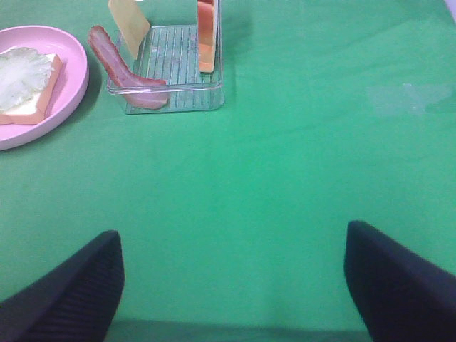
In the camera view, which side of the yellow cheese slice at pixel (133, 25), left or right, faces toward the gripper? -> right
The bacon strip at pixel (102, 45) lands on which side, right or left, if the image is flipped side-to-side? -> right
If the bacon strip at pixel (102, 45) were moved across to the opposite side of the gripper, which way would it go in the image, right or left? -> right
